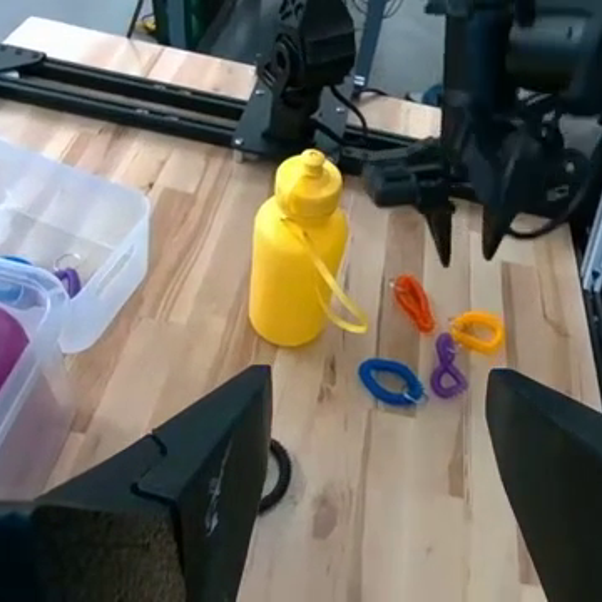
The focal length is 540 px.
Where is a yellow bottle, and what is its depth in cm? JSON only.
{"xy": [300, 224], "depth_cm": 39.2}
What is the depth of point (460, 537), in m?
0.425
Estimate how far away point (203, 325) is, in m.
0.503
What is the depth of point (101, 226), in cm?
54.6
